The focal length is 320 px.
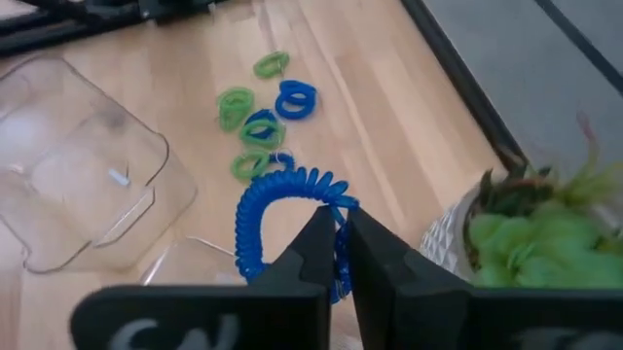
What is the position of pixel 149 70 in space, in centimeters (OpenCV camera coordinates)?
(-27.5, -18.0, 53.4)

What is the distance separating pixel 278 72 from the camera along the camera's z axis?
517 mm

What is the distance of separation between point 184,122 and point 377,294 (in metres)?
0.475

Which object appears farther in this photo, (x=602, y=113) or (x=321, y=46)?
(x=602, y=113)

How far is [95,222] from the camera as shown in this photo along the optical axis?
1.375 ft

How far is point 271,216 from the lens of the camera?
41.2 centimetres

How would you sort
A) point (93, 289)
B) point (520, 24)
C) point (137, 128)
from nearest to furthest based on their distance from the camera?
point (93, 289) → point (137, 128) → point (520, 24)

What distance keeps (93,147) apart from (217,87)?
206 mm

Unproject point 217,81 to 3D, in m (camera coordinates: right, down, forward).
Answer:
(-0.153, -0.155, 0.515)

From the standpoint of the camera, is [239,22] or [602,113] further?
[602,113]

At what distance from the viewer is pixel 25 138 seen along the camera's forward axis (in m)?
0.485

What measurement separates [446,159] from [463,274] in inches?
8.62

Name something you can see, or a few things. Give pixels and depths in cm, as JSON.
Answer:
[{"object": "blue spring keychain", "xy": [282, 219], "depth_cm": 40.9}]

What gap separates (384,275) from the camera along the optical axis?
0.064 metres

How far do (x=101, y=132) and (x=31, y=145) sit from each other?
108 mm

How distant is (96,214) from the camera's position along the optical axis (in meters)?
0.424

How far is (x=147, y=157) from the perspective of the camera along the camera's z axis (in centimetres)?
45.9

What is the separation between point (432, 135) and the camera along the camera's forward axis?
452 mm
